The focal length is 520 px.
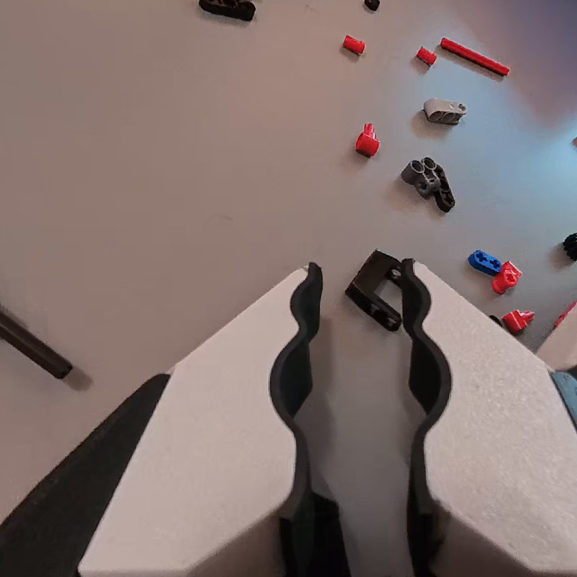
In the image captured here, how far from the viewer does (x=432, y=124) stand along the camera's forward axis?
0.843ft

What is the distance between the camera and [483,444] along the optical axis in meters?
0.074

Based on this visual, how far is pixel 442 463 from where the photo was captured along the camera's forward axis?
0.236ft

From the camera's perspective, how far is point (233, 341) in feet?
0.342

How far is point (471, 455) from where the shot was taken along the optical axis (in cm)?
7.3

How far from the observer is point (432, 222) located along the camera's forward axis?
225 millimetres
